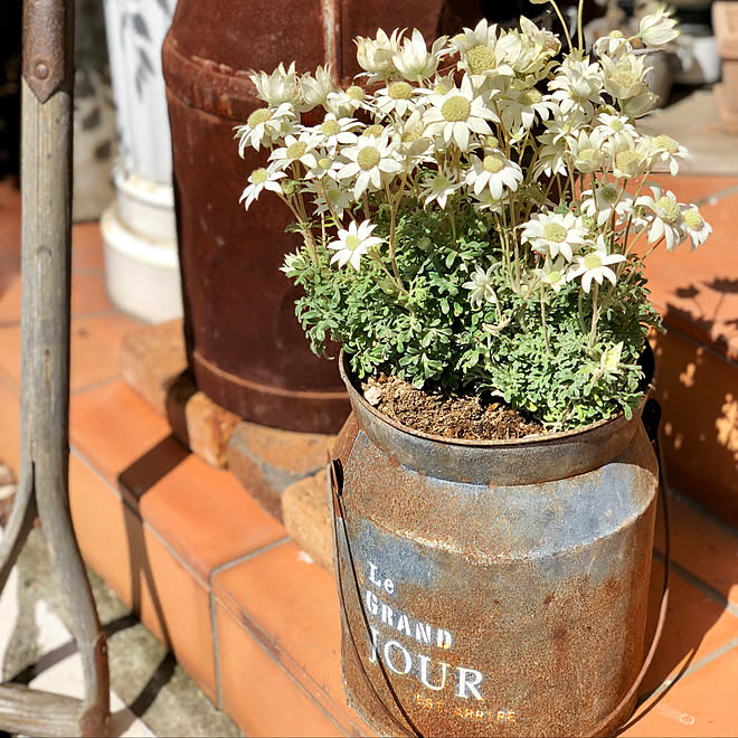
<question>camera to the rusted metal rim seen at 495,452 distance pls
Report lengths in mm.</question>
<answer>977 mm</answer>
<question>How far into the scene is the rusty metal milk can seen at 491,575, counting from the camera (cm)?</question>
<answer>100.7 cm</answer>
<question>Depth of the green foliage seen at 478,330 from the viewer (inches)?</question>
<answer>39.2 in</answer>
